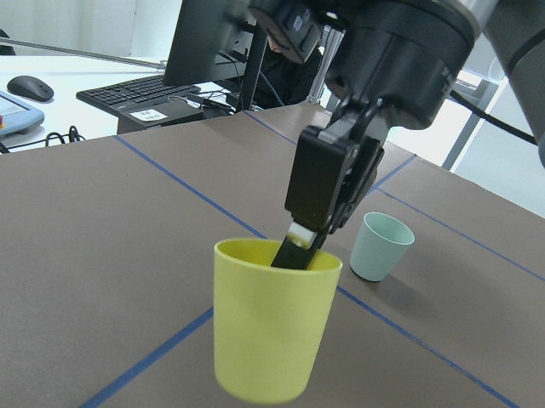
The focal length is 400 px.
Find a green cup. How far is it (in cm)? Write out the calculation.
Pixel: (371, 254)
Edge pixels: (370, 281), (393, 217)
Size in pixels = sqrt((393 - 370)^2 + (281 - 217)^2) = 68 px
True size ≈ 10.3 cm
Depth = focal length * true size / size in pixels = 400 * 10.3 / 68 = 60.6 cm
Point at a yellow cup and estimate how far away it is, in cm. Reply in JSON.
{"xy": [271, 310], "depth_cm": 22.8}
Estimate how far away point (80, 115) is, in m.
0.958
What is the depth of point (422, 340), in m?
0.526
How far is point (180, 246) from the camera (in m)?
0.533
